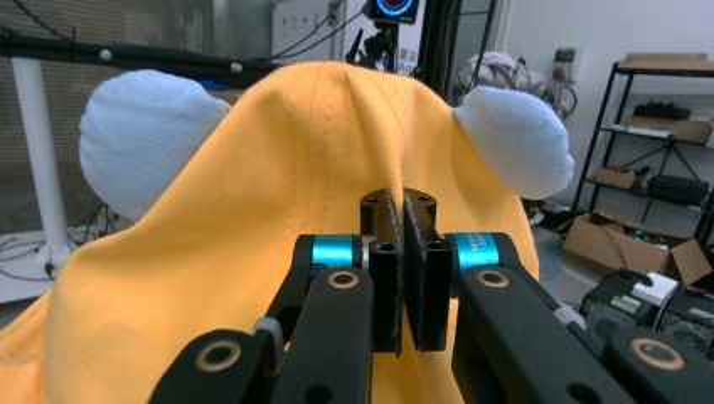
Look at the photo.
[request] What is the direct line distance between point (588, 68) and the hat at (253, 209) in meters? Leave out the unit.
[reply] 3.42
[request] What is the direct line distance between point (613, 249) and point (548, 251) in meters? Leave out the unit.
[reply] 0.47
[request] What is the direct line distance between point (681, 204) and point (372, 26) in meters? Leave out the unit.
[reply] 2.42
[request] What is the direct line distance between point (319, 167) and point (430, 345) in meters? Leave out the unit.
[reply] 0.08
[request] Say the depth of the hat at (253, 209). Measure in meters. Leave out the unit.
[reply] 0.15
